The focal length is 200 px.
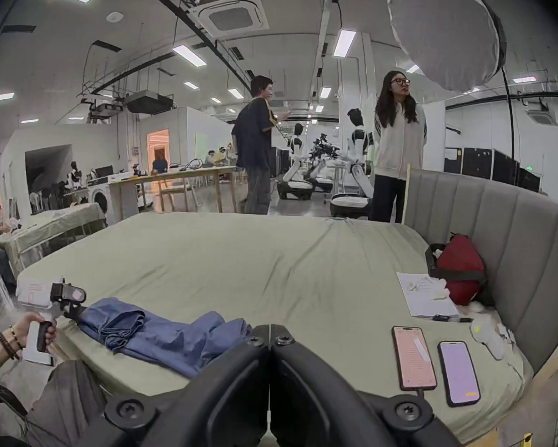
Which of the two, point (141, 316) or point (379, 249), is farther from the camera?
point (379, 249)

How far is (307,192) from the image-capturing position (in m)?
3.99

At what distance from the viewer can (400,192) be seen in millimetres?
1374

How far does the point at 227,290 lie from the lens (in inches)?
20.09

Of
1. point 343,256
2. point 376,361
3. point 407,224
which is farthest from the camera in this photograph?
point 407,224

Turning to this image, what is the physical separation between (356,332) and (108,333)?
541mm

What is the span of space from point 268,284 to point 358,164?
7.731ft

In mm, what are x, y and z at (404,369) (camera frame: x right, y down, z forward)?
(233, 257, 255)

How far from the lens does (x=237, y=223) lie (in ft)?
3.62

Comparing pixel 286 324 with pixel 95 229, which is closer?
pixel 286 324

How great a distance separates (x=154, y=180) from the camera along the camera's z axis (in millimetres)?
2087

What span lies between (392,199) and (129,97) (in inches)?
300.81

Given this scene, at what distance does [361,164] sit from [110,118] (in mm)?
8495

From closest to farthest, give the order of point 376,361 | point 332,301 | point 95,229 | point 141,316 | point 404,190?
point 376,361 < point 141,316 < point 332,301 < point 404,190 < point 95,229

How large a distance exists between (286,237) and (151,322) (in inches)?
25.75

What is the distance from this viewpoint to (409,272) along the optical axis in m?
0.57

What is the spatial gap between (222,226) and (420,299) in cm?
94.6

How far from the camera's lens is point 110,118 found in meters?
5.20

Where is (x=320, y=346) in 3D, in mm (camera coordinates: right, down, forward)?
(83, 236, 341)

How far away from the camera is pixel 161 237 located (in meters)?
0.89

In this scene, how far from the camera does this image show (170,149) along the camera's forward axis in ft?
21.33

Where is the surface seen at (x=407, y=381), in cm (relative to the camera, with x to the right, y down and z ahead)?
(22.8, 26.5, 23.0)

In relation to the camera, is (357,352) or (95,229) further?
(95,229)
